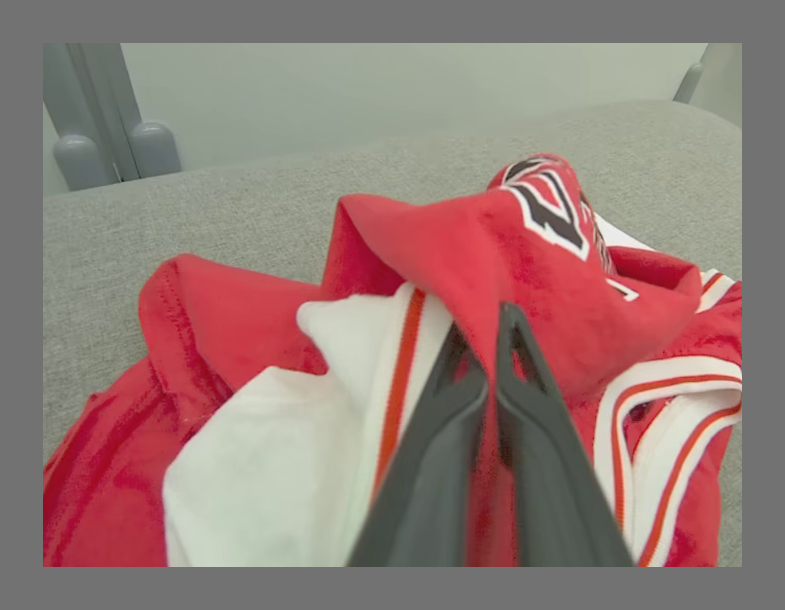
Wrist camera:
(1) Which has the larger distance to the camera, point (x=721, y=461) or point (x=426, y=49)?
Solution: Point (x=426, y=49) sits farther back.
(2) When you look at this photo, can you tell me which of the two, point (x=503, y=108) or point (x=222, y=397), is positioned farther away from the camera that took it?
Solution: Point (x=503, y=108) is the farther one.
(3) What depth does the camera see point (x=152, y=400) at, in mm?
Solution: Estimated at 197 mm.
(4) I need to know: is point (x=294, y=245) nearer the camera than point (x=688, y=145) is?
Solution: yes
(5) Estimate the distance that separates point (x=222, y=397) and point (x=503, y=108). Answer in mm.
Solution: I get 696 mm.
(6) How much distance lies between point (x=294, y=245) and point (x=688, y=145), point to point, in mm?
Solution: roughly 366 mm
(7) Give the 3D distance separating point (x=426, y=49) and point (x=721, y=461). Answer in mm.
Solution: It comes to 597 mm.
